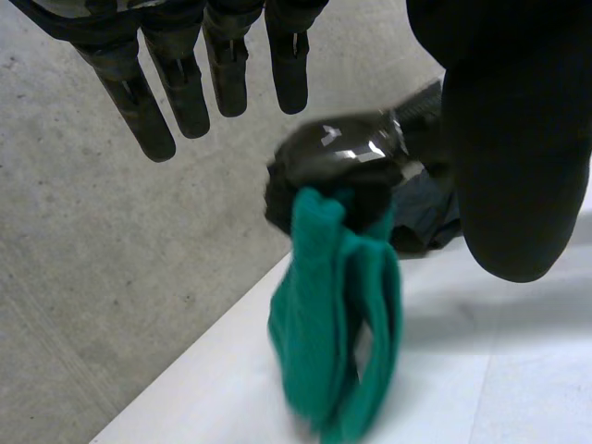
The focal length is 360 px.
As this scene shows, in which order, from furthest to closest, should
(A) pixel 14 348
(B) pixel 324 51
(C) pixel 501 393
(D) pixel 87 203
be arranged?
(B) pixel 324 51 > (D) pixel 87 203 > (A) pixel 14 348 > (C) pixel 501 393

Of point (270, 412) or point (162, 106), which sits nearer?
point (270, 412)

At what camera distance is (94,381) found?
57.8 cm

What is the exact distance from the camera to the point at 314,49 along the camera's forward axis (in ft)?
3.852

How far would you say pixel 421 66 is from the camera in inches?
70.04

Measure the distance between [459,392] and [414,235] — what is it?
268 millimetres

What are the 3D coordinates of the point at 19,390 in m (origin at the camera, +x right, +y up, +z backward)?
(-0.393, -0.236, -0.512)

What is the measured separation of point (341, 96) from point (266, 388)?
103.5 cm

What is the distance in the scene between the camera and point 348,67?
129.7cm

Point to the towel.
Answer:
(338, 342)

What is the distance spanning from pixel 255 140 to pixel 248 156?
0.188ft

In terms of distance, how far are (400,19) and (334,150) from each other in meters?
1.747

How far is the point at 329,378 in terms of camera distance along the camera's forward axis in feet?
0.996

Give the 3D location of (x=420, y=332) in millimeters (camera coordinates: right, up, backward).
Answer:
(137, -119, -402)

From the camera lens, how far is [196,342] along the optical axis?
27.48 inches

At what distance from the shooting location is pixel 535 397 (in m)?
0.274

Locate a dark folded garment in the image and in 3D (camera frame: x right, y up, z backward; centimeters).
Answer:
[421, 216], at (18.5, 1.2, -53.9)

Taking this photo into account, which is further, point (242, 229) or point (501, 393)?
point (242, 229)

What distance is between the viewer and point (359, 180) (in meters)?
0.276
